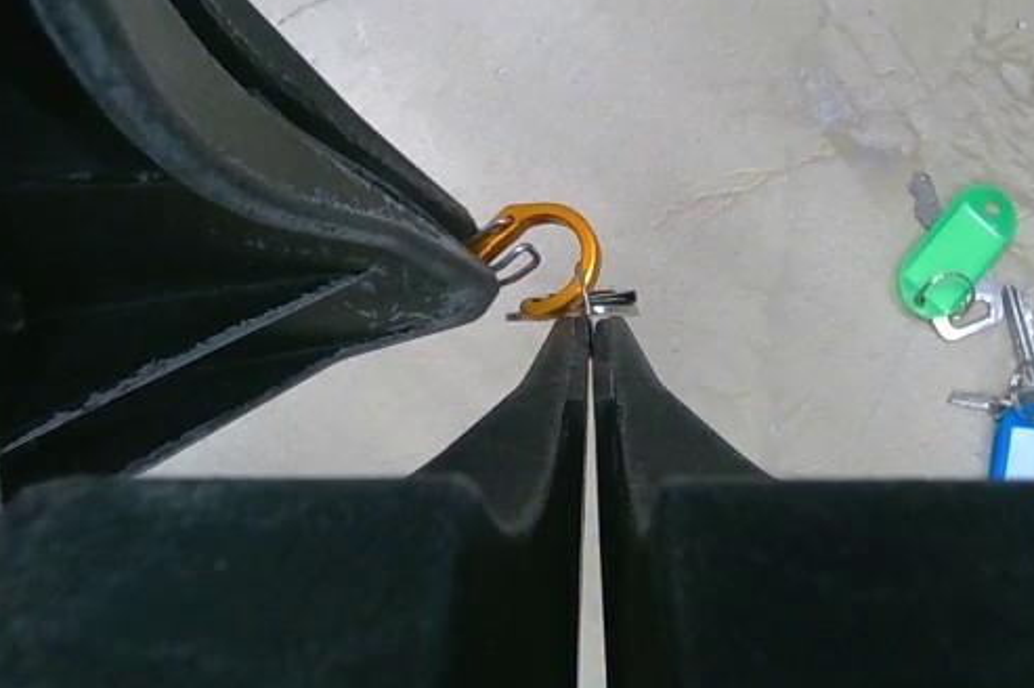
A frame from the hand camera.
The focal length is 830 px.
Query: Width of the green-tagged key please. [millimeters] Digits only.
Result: 22
